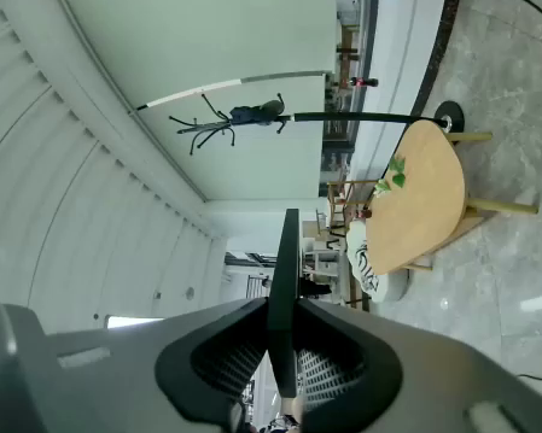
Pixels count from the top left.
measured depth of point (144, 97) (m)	1.32
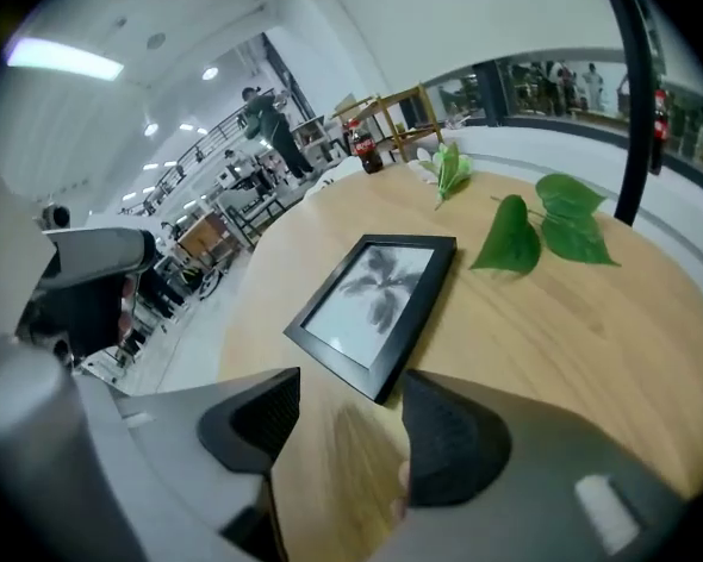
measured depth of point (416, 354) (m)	0.11
